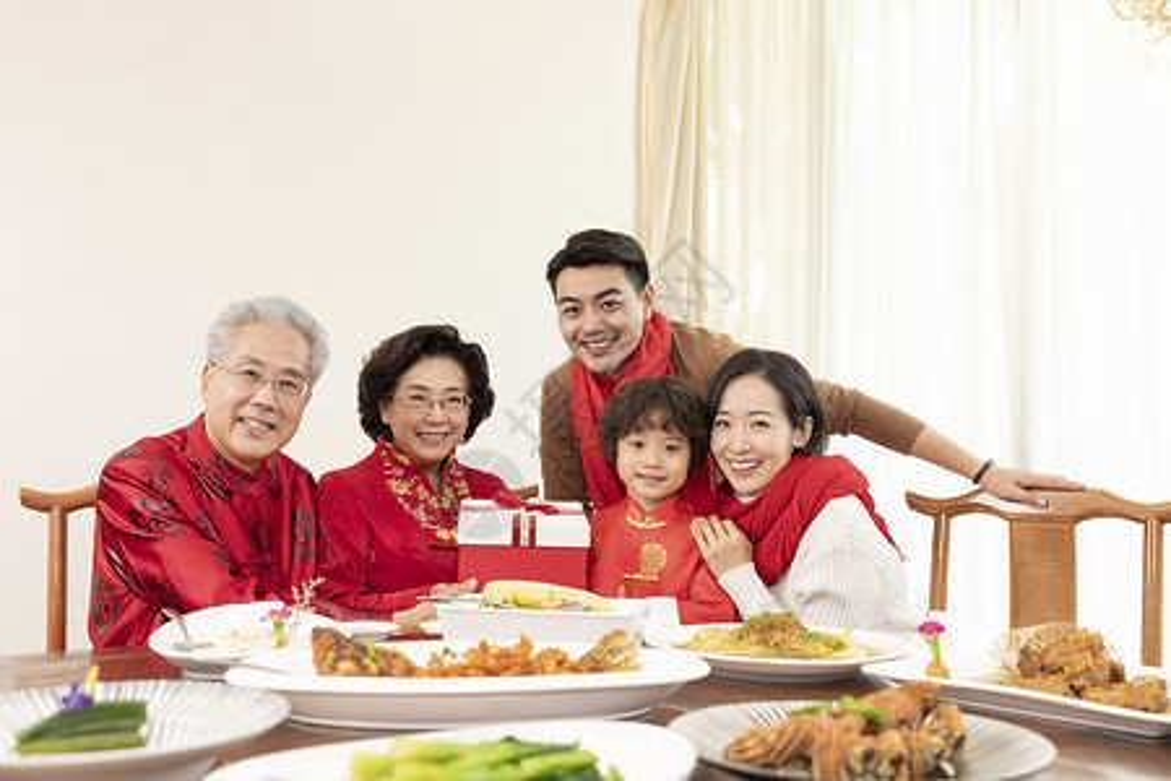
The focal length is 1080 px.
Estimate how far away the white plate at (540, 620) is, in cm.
137.7
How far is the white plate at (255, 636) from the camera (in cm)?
147.5
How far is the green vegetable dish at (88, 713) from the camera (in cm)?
74.7
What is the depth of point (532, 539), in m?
2.025
